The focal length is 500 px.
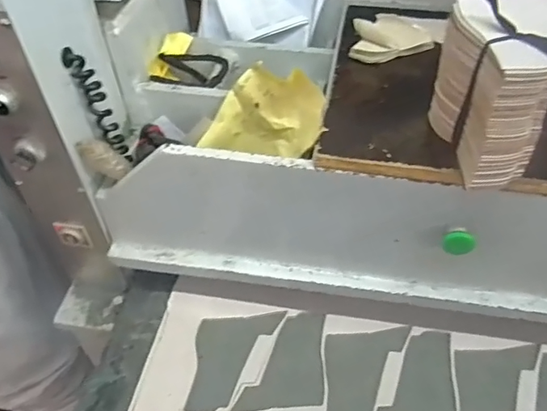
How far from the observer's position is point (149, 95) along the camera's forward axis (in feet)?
2.464

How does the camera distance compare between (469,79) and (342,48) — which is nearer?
(469,79)

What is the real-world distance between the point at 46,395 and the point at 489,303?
4.013 ft

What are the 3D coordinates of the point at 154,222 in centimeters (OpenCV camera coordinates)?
(-22.4, 3.1, 96.8)

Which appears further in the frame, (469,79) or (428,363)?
(428,363)

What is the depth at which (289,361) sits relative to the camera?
74.7 cm

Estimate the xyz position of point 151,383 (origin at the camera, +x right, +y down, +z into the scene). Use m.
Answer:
(-0.174, 0.255, 0.732)

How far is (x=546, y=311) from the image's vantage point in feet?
2.200

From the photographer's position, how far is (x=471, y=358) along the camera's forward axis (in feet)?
2.451

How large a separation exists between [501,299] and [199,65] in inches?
22.64

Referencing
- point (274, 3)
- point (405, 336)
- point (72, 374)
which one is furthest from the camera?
point (72, 374)

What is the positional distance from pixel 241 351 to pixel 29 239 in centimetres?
64.6

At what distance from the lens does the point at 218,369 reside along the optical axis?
0.746 metres

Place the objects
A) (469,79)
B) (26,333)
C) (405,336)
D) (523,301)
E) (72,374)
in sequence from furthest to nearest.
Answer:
(72,374)
(26,333)
(405,336)
(523,301)
(469,79)

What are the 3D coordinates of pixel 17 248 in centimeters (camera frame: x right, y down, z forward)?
(-54.8, 9.3, 111.1)

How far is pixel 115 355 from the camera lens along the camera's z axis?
2.499 feet

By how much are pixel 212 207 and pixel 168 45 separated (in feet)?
0.962

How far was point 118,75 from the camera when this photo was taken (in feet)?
2.385

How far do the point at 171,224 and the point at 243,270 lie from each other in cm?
27.1

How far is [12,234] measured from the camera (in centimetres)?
110.2

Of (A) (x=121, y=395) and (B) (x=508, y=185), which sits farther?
(A) (x=121, y=395)

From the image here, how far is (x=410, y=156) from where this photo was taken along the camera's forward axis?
1.839 ft

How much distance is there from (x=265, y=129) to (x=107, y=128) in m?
0.218
